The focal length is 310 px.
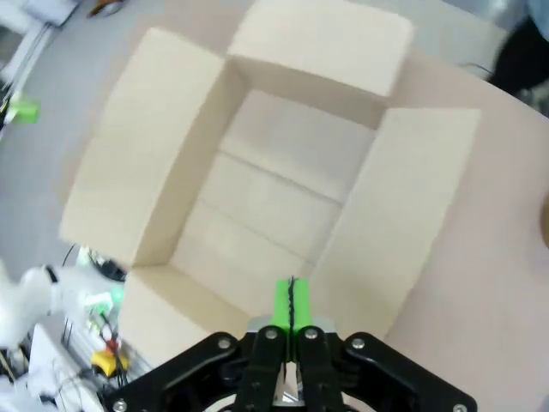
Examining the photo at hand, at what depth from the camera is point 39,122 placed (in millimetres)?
2211

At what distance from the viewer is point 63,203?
0.648m

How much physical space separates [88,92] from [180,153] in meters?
2.220

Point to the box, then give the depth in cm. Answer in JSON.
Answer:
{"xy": [274, 196], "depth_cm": 47.5}

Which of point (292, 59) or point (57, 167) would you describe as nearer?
point (292, 59)

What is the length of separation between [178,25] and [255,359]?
2.423 ft

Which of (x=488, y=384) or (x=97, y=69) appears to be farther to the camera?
(x=97, y=69)

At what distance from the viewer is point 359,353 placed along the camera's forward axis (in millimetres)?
91

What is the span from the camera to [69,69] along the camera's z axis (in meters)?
2.162

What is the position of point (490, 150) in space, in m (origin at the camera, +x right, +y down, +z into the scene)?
(0.327, -0.096, 0.378)

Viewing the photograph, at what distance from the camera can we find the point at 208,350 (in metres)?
0.094

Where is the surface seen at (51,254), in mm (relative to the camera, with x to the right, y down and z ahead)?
(-1721, 315, 1909)

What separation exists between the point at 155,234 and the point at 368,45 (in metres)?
0.410

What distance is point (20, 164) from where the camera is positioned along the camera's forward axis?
2.253 metres

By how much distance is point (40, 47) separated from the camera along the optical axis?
2.451 meters

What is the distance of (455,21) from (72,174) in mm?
1829

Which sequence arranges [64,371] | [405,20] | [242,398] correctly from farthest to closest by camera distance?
[64,371] → [405,20] → [242,398]

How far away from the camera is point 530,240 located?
34.5 centimetres
